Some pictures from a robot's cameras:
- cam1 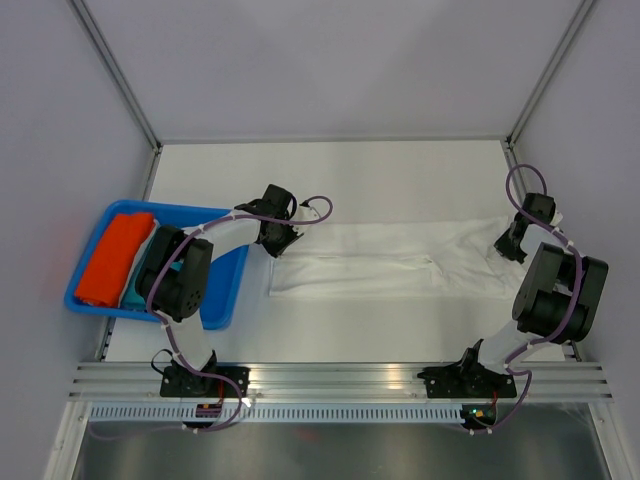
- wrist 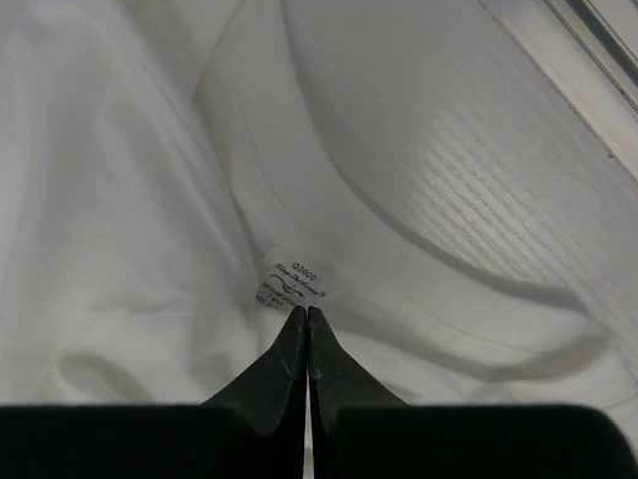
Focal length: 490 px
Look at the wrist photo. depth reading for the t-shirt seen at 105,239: 6.0 inches
